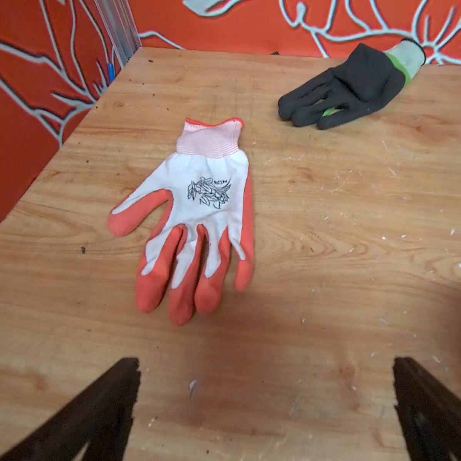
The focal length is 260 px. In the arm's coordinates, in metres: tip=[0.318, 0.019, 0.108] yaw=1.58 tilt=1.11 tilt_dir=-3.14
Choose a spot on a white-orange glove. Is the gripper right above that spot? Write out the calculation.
White-orange glove: pixel (201, 179)
Going straight down, the gripper lands at: (263, 394)
Gap right in the image ≈ -0.059 m
Gap up in the image ≈ 0.163 m
Image right, in the arm's axes = (cos(yaw), sin(yaw)) = (cos(1.58), sin(1.58)) = (-0.009, 1.000)
Image up, in the arm's axes = (-sin(yaw), cos(yaw)) = (-1.000, -0.009)
Move = gap right · image right + gap up · image up = -0.059 · (-0.009, 1.000) + 0.163 · (-1.000, -0.009) = (-0.162, -0.060) m
Target = tip + move = (0.318, 0.019) + (-0.162, -0.060) = (0.156, -0.041) m
Distance to move = √((-0.162)² + (-0.060)²) = 0.173 m
Lined up (within 0.02 m)? 0.173 ≥ 0.02, so no
